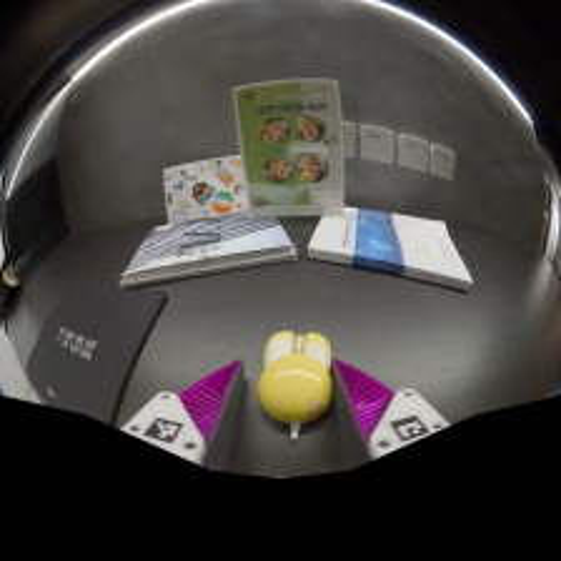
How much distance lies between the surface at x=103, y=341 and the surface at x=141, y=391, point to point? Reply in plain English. Straight-line distance, the surface at x=103, y=341 to the surface at x=141, y=391: 4.1 inches.
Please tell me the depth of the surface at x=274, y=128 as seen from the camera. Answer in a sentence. Looking through the camera, the surface at x=274, y=128 is about 14.2 inches away.
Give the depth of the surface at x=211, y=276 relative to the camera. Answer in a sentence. The camera sees the surface at x=211, y=276 at a depth of 12.6 inches.
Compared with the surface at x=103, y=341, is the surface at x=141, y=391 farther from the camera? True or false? False
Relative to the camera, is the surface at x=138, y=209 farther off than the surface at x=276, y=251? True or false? True
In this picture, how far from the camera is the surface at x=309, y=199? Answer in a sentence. Measured from the camera, the surface at x=309, y=199 is 17.6 inches away.
